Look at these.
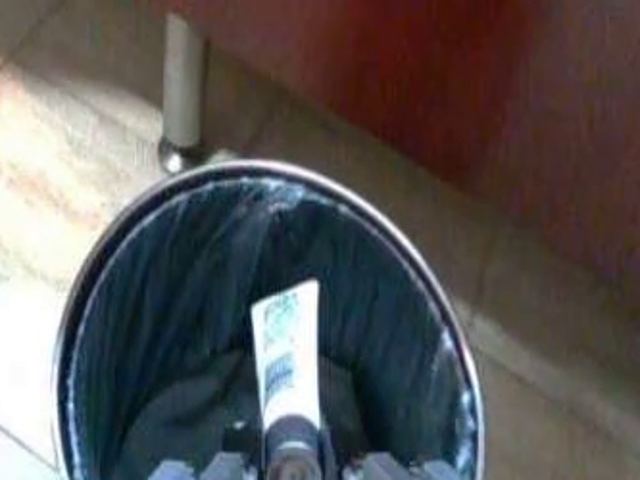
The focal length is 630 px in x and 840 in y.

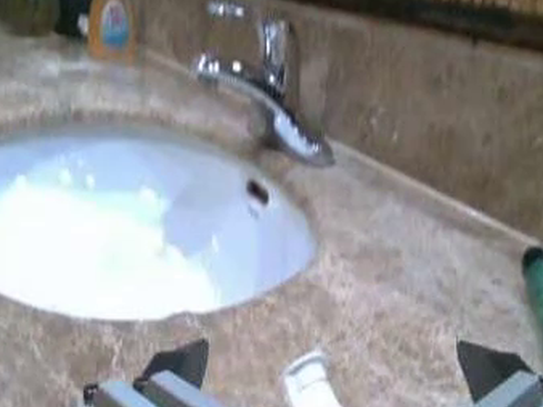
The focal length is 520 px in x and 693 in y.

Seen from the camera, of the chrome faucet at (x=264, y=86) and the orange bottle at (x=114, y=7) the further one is the orange bottle.
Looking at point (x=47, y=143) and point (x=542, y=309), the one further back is point (x=47, y=143).
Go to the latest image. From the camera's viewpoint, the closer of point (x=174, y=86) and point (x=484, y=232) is point (x=484, y=232).
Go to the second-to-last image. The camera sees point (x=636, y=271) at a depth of 519 millimetres.
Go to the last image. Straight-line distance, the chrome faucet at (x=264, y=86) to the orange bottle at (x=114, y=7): 537 millimetres.
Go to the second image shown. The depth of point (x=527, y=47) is 462 millimetres.
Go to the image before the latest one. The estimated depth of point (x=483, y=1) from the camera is 453 millimetres.
